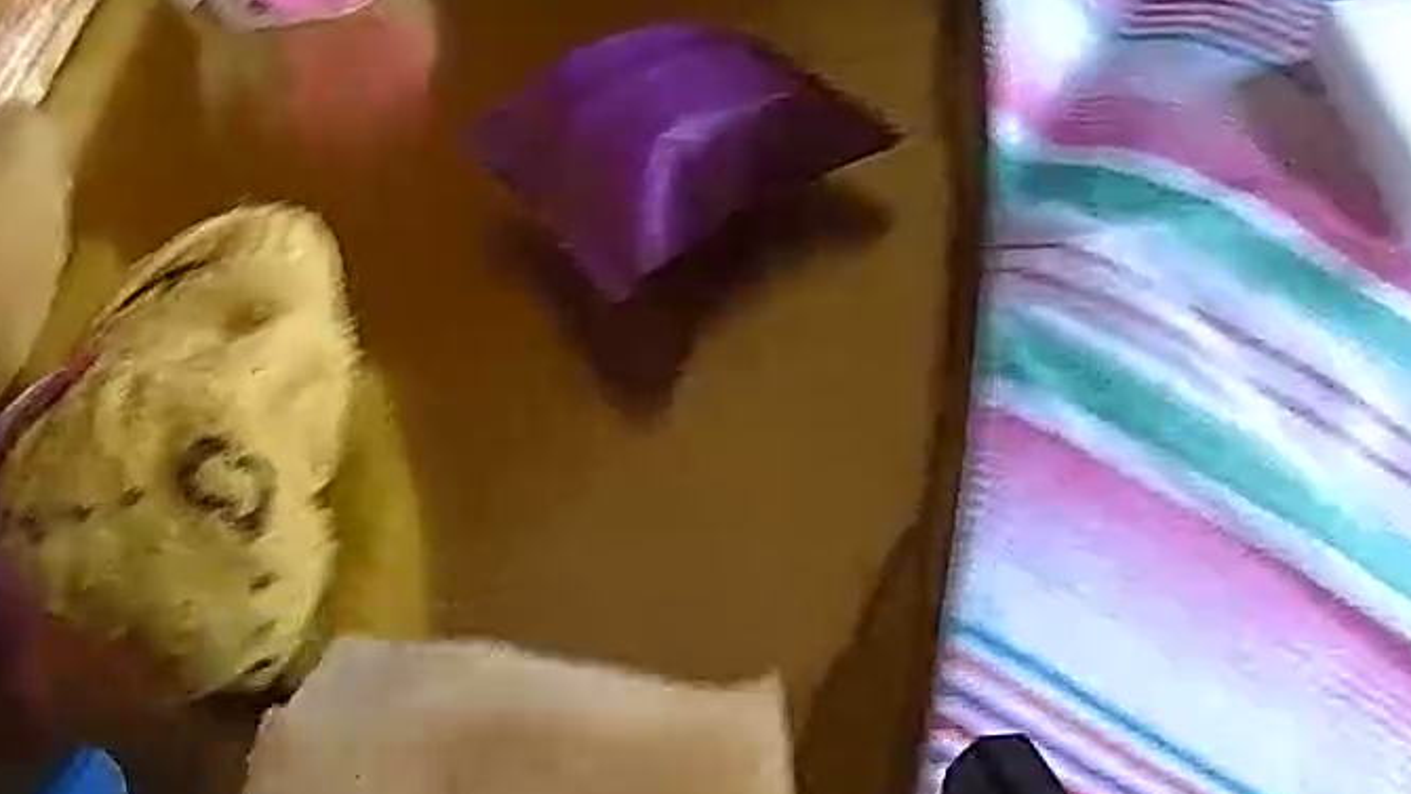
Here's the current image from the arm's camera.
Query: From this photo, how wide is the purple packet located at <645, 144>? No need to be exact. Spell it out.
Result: fifty-six millimetres
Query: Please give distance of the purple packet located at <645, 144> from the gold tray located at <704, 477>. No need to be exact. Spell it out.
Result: fifty-nine millimetres
